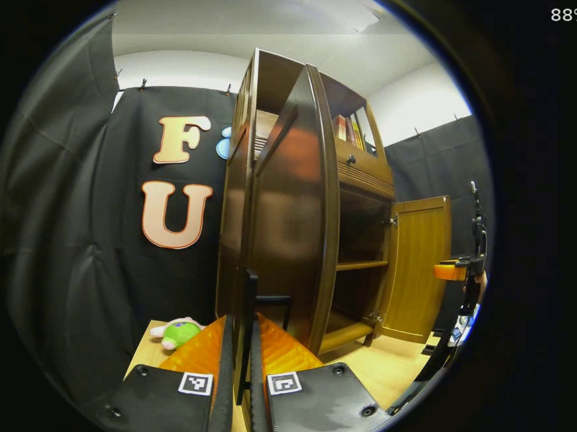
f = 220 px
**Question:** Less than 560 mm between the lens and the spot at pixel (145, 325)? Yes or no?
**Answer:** no

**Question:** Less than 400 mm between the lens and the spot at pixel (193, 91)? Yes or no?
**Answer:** no

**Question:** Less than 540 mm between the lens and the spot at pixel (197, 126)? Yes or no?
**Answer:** no

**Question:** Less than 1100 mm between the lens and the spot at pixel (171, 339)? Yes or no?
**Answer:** yes

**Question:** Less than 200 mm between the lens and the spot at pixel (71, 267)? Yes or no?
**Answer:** no

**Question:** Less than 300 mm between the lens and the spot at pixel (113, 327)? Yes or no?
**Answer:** no

